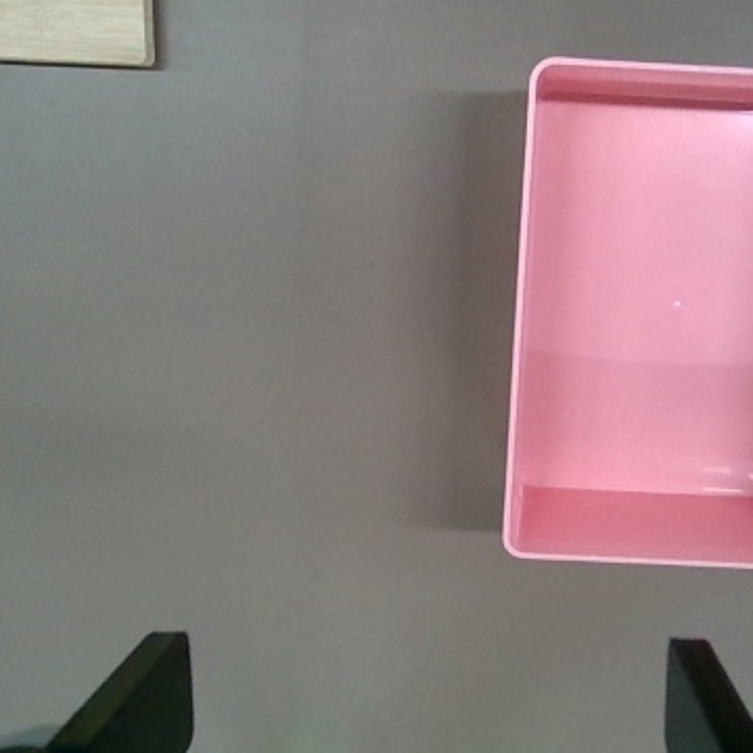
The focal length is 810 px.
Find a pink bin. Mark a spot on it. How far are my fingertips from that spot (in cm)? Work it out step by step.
Where the fingertips would meet: pixel (437, 653), depth ≈ 16.4 cm
Pink bin: pixel (720, 214), depth ≈ 58.5 cm
Ahead = object depth - fingertip depth = 58.5 - 16.4 = 42.1 cm
Right of the fingertips ≈ 17.7 cm
Down from the fingertips ≈ -16.4 cm
Straight-line distance = sqrt(ahead^2 + right^2 + down^2) = sqrt(42.1^2 + 17.7^2 + (-16.4)^2) = 48.5 cm
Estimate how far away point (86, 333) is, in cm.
61.4
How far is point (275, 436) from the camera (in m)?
0.63
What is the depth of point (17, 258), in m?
0.60
